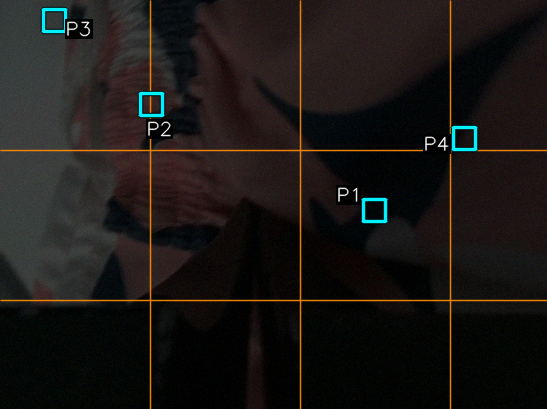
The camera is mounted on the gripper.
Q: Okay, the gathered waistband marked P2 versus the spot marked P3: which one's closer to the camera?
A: the gathered waistband marked P2
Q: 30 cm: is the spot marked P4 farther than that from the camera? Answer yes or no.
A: no
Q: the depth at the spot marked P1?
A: 13.0 cm
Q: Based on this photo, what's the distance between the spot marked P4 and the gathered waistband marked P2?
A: 9.9 cm
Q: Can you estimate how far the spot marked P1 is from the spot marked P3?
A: 15.9 cm
